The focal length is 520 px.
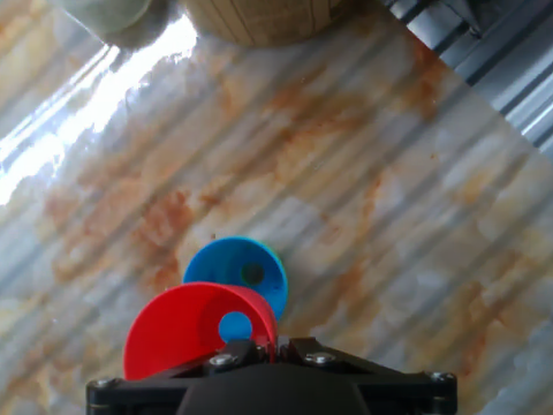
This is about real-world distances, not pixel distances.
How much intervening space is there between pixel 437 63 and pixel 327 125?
11.1 centimetres

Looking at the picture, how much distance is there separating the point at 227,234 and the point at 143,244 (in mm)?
80

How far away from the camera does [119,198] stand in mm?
490

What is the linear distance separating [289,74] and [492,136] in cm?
18.9

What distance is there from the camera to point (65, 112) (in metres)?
0.50

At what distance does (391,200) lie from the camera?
46.3 centimetres

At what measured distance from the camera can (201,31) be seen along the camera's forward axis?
491 mm

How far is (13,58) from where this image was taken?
51.0cm

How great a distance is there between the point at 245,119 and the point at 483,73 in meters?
0.22

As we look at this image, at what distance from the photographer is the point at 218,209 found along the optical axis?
1.572ft

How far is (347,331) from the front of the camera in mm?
460

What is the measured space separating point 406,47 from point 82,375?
0.42 metres

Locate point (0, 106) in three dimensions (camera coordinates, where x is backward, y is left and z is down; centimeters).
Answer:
(-50.8, 26.7, -9.8)

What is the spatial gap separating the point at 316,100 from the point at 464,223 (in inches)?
6.74

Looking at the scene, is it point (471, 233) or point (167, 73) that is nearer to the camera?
point (471, 233)

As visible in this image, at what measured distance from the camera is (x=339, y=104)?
47.2 cm

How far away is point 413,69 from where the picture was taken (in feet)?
1.53

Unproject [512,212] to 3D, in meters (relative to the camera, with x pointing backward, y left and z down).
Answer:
(-0.451, -0.204, 0.004)

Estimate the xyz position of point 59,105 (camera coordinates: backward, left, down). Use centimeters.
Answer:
(-50.2, 20.8, -9.8)

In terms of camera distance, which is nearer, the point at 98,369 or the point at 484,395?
the point at 484,395
